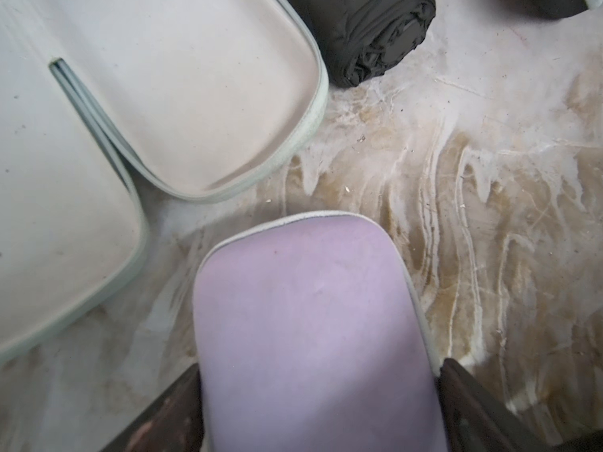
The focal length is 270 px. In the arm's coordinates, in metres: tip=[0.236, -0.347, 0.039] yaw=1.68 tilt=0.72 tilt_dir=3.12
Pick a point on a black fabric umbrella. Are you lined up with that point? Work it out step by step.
Black fabric umbrella: at (366, 14)
Going straight down, the gripper lands at: (325, 374)
Offset right in the picture ≈ 0.016 m
Offset up in the picture ≈ 0.135 m
Picture right, in the arm's axes = (cos(yaw), sin(yaw)) = (cos(1.68), sin(1.68)) = (-0.109, 0.994)
Picture up, in the arm's axes = (-sin(yaw), cos(yaw)) = (-0.994, -0.109)
Move = offset right * picture right + offset up * picture up = 0.016 * (-0.109, 0.994) + 0.135 * (-0.994, -0.109) = (-0.136, 0.001) m
Goal = tip + move = (0.236, -0.347) + (-0.136, 0.001) = (0.100, -0.346) m
Distance to move = sqrt((-0.136)^2 + 0.001^2) = 0.136 m
Lined up (within 0.02 m)? 0.136 >= 0.02, so no
